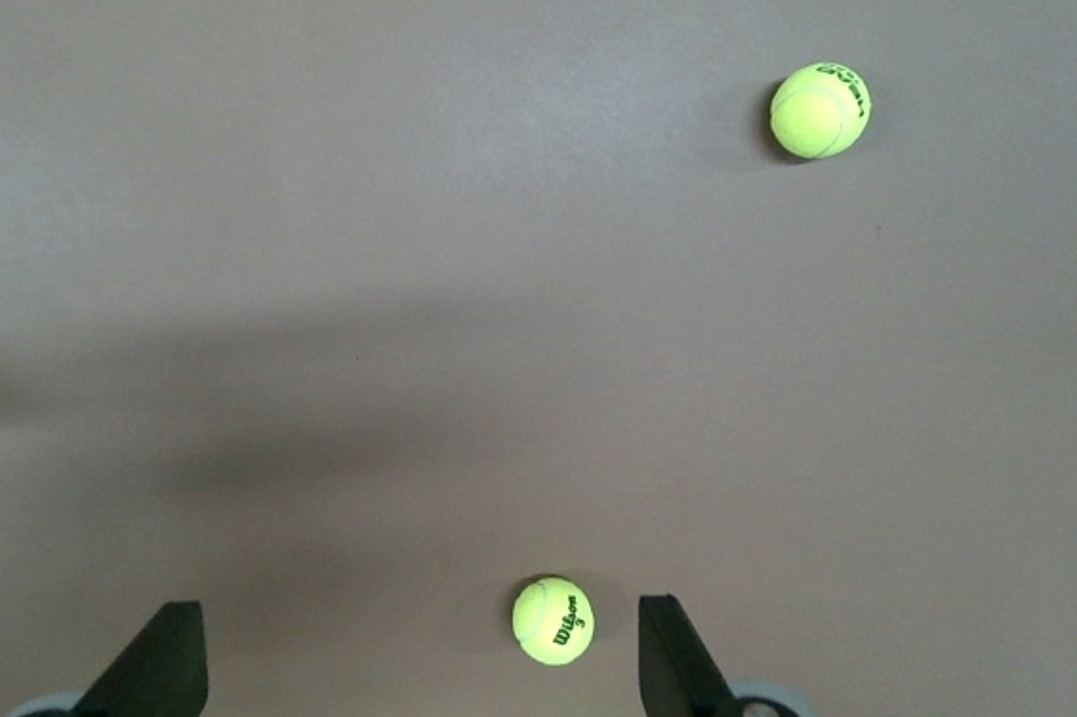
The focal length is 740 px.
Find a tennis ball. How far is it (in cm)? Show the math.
Position in the image: (820, 107)
Endpoints: (820, 63), (820, 157)
Apparent span = 157 - 63 = 94 px
True span ~ 6.6 cm
Depth = focal length * true span / apparent span = 740 * 6.6 / 94 = 52.0 cm
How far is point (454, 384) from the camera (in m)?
0.618
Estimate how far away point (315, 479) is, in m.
0.635
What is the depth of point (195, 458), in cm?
63.3
